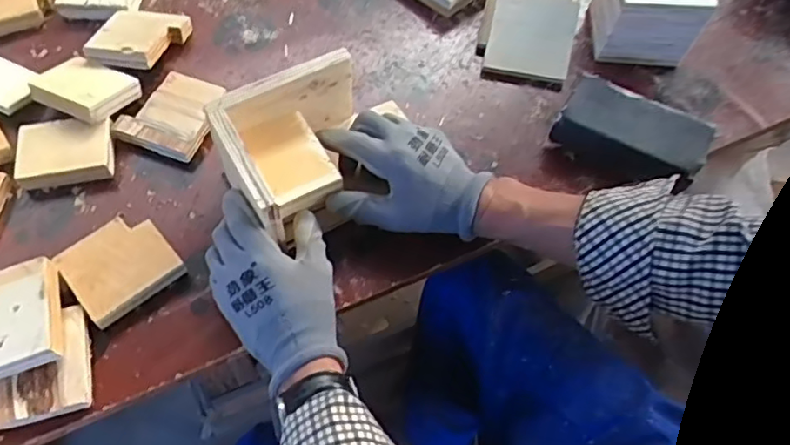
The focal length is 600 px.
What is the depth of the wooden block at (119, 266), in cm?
54.9
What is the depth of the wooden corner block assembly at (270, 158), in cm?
53.4
